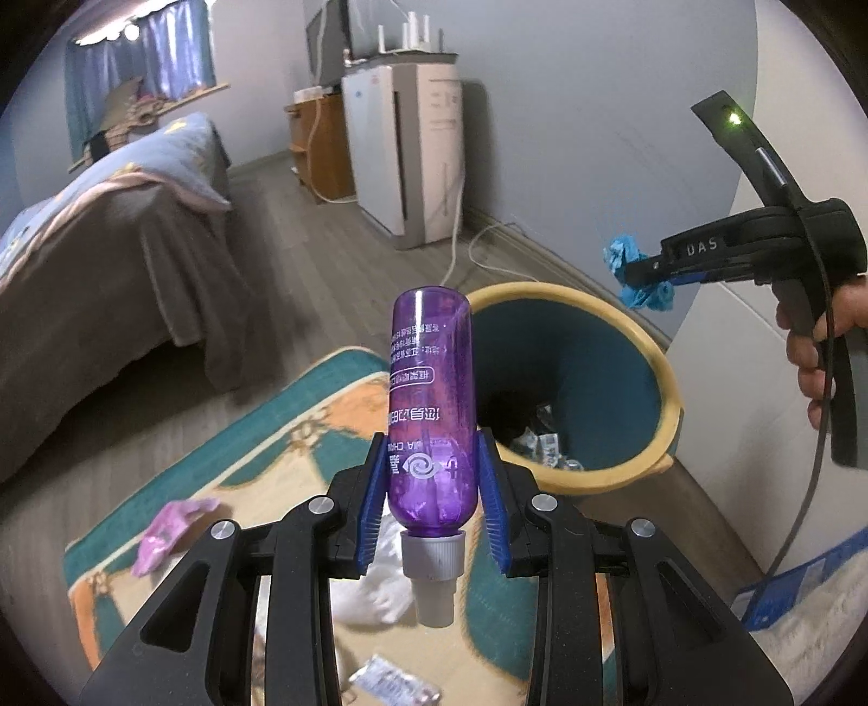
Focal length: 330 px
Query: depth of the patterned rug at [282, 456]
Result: 26.7cm
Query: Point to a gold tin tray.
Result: Not found
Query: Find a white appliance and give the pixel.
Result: [418, 157]
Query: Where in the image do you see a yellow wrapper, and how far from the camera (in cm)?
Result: Not in this picture
